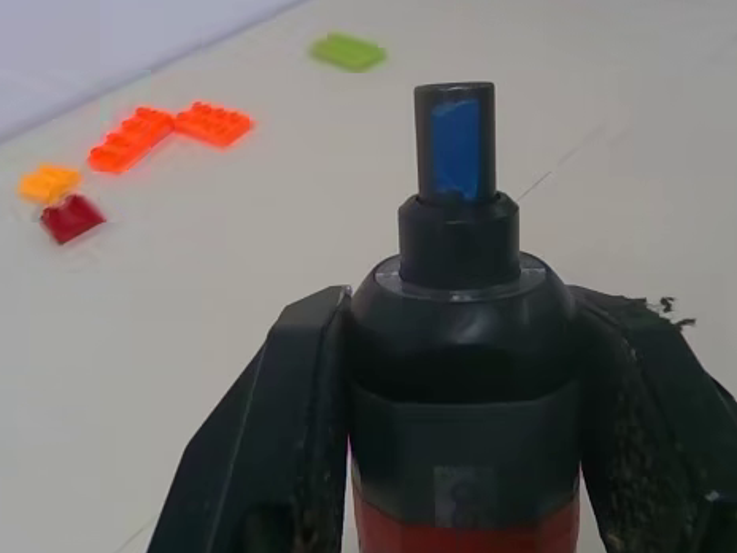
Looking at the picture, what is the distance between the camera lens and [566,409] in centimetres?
7.9

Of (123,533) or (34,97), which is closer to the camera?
(123,533)

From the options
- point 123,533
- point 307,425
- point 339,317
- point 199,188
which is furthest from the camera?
point 199,188

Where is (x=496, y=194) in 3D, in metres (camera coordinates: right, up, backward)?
(0.017, 0.011, -0.081)

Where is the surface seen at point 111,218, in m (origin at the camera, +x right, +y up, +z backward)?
(-0.171, 0.039, -0.428)

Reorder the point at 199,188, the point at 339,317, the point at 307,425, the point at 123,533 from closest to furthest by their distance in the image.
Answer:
the point at 307,425
the point at 339,317
the point at 123,533
the point at 199,188

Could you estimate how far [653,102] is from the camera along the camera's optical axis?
0.424 meters

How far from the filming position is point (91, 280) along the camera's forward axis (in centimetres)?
38.3

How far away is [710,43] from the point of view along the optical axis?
0.474 metres

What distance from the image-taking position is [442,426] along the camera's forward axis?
7.7 cm

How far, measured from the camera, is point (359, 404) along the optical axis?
3.31 inches

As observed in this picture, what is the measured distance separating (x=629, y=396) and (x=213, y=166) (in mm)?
423

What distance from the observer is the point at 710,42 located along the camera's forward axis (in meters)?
0.476

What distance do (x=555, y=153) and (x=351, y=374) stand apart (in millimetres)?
347

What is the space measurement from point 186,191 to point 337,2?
337 millimetres

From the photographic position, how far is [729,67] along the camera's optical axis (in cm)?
44.4

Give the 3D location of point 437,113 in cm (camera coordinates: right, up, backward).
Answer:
(0.8, 2.0, -7.5)

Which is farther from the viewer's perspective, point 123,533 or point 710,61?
point 710,61

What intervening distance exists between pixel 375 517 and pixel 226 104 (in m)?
0.487

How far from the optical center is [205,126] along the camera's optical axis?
1.595ft

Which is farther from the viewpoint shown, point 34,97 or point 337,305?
point 34,97

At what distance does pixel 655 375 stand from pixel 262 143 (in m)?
0.430
